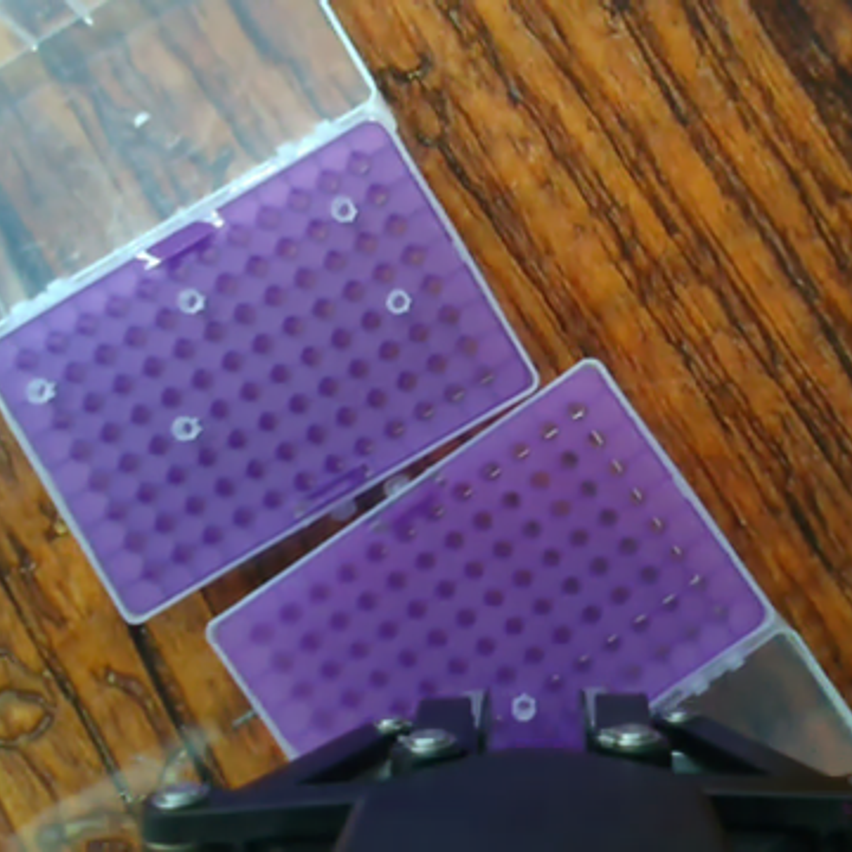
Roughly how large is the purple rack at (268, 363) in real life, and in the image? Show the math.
Physical span ≈ 12.1 cm
Opposite edges: (51, 489), (461, 248)
Apparent span = √((461 - 51)² + (489 - 248)²) = 476 px
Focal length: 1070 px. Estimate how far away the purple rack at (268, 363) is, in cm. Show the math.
Depth = focal length × physical span / apparent span = 1070 × 12.1 / 476 = 27.2 cm
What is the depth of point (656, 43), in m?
0.312
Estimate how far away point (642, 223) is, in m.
0.314
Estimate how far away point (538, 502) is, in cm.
26.9
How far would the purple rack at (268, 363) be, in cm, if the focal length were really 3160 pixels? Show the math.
Depth = focal length × physical span / apparent span = 3160 × 12.1 / 476 = 80.3 cm
